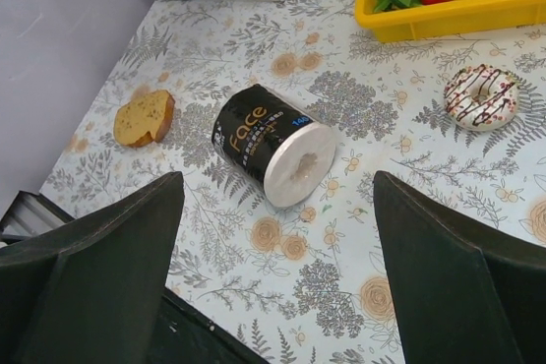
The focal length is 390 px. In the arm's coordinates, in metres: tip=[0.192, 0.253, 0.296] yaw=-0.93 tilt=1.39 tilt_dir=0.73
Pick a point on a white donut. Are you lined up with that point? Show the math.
White donut: at (482, 92)
Where the gripper would land, going straight down: (411, 277)
Gap right in the picture ≈ 0.099 m
Gap up in the picture ≈ 0.163 m
Picture right, in the arm's axes = (cos(yaw), sin(yaw)) = (cos(-0.93), sin(-0.93)) = (0.598, -0.802)
Picture up, in the arm's axes = (-sin(yaw), cos(yaw)) = (0.802, 0.598)
Move = gap right × picture right + gap up × picture up = 0.099 × (0.598, -0.802) + 0.163 × (0.802, 0.598) = (0.190, 0.018) m
New position = tip + move = (0.192, 0.253) + (0.190, 0.018) = (0.382, 0.271) m
Length of the move = √(0.190² + 0.018²) = 0.191 m
Lined up (within 0.02 m)? 0.191 ≥ 0.02, so no
